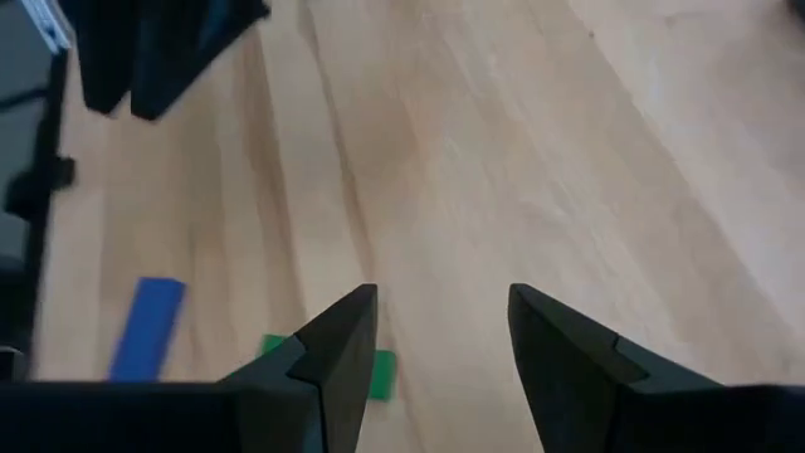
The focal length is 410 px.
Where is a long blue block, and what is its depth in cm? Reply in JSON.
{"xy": [138, 360], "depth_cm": 23.5}
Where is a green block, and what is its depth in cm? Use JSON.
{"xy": [384, 370], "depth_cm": 20.9}
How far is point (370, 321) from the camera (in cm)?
9.2
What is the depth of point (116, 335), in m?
0.256
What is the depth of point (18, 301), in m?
0.276
